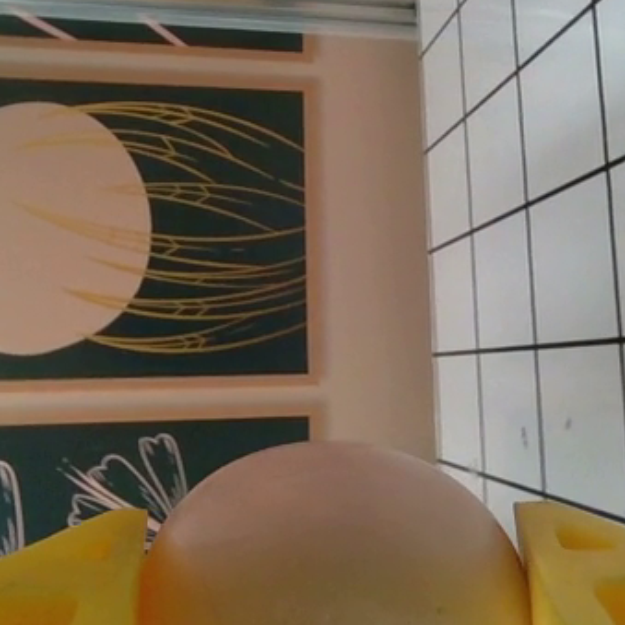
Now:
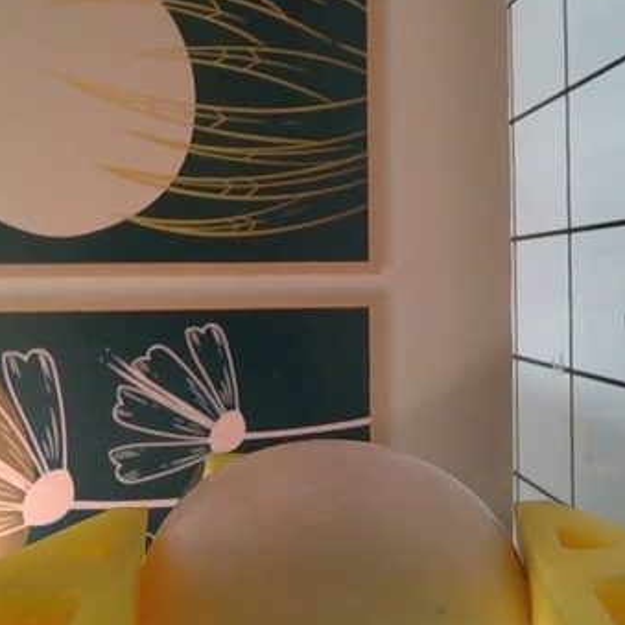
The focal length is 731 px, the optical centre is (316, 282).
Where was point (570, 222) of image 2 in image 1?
[478, 343]
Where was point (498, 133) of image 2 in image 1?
[420, 261]
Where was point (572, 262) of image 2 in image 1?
[481, 379]
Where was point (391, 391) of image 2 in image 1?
hidden
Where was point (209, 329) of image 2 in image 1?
[161, 438]
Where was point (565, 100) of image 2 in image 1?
[470, 239]
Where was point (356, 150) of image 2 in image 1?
[296, 274]
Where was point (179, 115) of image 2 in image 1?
[137, 243]
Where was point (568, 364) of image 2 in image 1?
[481, 468]
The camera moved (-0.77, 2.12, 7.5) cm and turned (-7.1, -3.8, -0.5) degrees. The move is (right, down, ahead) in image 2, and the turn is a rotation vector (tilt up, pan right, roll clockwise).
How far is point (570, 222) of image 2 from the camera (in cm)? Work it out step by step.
Same point in image 1: (478, 343)
Lens distortion: small
Without the rotation = (478, 343) rotated by (7.1, 3.8, 0.5) degrees = (529, 254)
Disparity in x = 529 - 570 = -41 px
Pixels from centre = 529 - 316 = 213 px
Depth = (focal length * move right - pixels from centre * move ahead) / disparity = (731 * (-0.77) - 213 * 7.5) / (-41) = (-562.87 - 1597.5) / (-41) = -2160.37 / (-41) = 52.7 cm
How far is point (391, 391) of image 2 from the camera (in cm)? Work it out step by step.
Same point in image 1: hidden, so can't triangulate
Depth by eye ~ 69.0 cm
